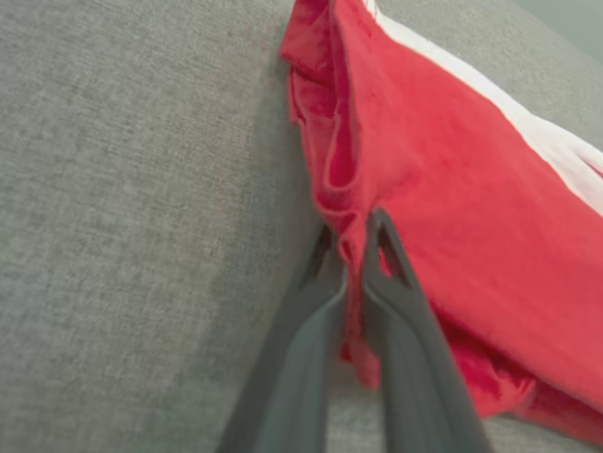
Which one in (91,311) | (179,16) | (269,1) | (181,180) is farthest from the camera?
(269,1)

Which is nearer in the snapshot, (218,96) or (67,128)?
(67,128)

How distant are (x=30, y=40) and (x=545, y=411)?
0.198 m

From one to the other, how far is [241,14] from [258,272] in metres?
0.101

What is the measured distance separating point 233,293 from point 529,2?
736 millimetres

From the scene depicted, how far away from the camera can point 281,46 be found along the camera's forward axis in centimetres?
16.5

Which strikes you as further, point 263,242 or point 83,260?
point 263,242

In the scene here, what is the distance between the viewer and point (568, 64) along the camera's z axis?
1.039 feet

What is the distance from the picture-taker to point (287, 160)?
0.492 ft

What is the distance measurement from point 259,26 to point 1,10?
8.2 centimetres

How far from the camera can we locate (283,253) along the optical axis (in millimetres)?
137

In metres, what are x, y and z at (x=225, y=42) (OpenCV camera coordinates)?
(-0.027, -0.066, 0.158)

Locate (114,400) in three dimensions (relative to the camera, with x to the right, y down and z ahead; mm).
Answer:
(-41, 39, 106)

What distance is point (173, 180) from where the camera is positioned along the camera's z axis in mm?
130

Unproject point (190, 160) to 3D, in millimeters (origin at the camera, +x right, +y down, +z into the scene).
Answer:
(-32, -20, 135)

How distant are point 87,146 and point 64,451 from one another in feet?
0.238

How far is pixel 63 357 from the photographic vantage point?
0.105 m

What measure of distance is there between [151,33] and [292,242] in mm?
82

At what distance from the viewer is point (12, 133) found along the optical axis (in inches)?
4.57

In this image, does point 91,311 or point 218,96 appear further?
point 218,96

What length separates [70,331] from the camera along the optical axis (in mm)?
107

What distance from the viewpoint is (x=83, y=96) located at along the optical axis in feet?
0.420

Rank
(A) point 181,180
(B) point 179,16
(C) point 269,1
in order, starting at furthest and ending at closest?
(C) point 269,1, (B) point 179,16, (A) point 181,180
